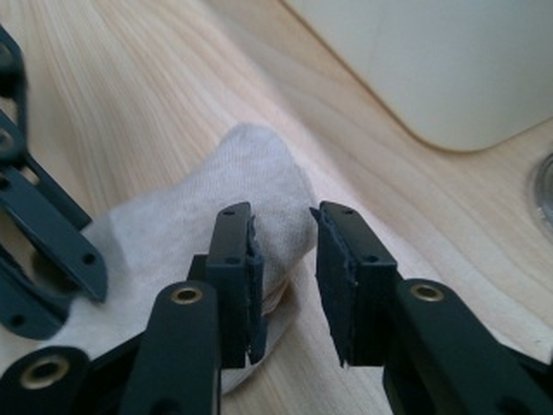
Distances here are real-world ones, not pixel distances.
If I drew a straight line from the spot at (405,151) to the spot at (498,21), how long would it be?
63 millimeters

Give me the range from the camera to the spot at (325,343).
124 millimeters

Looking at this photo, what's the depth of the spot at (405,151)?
167 millimeters

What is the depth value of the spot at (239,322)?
71 millimeters

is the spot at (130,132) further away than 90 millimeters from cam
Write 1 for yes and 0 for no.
1

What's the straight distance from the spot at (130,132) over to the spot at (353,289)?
133 millimeters

